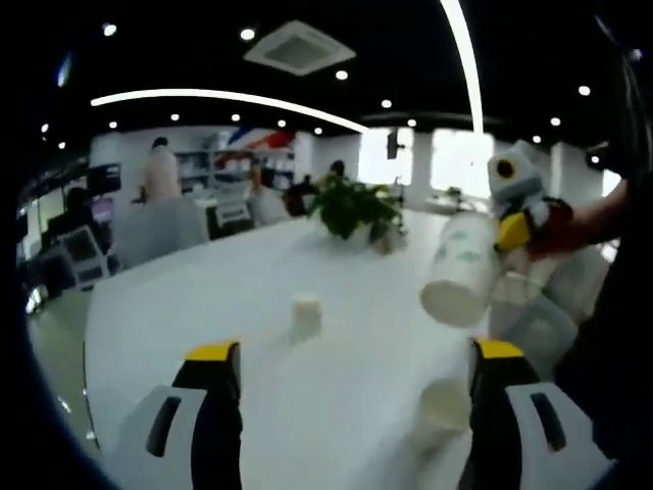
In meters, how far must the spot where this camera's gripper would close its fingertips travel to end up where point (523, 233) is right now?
0.169

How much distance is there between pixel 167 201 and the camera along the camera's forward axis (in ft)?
2.500

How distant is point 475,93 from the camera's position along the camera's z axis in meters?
2.127

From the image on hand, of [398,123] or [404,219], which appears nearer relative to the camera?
[404,219]

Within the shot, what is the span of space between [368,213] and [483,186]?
183.04 inches

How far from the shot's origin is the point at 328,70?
8.878 ft

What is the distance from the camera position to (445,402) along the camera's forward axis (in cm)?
17.2

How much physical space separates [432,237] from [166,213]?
55.36 inches

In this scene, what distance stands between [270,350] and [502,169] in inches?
18.63

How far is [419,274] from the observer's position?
714mm

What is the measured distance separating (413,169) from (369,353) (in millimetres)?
5359

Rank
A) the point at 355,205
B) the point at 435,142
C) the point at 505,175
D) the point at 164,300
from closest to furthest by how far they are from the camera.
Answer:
the point at 505,175 → the point at 164,300 → the point at 355,205 → the point at 435,142

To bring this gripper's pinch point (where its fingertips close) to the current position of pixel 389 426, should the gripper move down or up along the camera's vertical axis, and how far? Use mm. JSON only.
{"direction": "down", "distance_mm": 196}

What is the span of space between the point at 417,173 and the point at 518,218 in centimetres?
539.8

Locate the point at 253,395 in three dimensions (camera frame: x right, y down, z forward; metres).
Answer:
(-0.149, 0.227, 0.262)

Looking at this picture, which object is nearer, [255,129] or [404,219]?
[404,219]

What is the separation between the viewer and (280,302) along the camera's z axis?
1.720 feet

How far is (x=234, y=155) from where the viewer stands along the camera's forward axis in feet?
14.274

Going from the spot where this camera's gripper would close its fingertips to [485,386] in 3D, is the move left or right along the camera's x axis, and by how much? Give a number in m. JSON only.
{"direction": "right", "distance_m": 0.057}

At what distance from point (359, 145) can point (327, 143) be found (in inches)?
46.61

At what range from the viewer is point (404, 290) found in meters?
0.608

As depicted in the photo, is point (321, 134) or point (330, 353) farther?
point (321, 134)

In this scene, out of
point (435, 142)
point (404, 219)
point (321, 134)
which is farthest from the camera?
point (321, 134)

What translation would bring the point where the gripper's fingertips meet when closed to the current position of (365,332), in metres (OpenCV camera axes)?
(0.039, 0.120, 0.310)

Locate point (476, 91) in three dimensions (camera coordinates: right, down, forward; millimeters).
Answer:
(1823, -2263, 2049)

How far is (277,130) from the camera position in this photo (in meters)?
5.073

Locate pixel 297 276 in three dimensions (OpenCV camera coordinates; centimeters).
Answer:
(-16.0, 7.9, 66.9)
